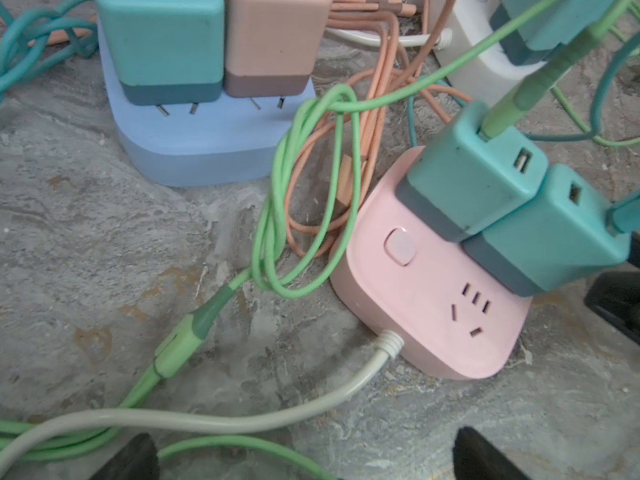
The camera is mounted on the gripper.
In normalised coordinates running from -1 at the right edge to +1 at the left edge, is the pink socket at 426,291's horizontal coordinate positive or negative?

Negative.

If image x increased to the left instead, would the x of the pink socket at 426,291 minus the x of the pale blue socket at 202,136 be negative or positive?

Negative.

Turn this picture through a full turn: is the pale blue socket at 202,136 then on the right or left of it?

Left.

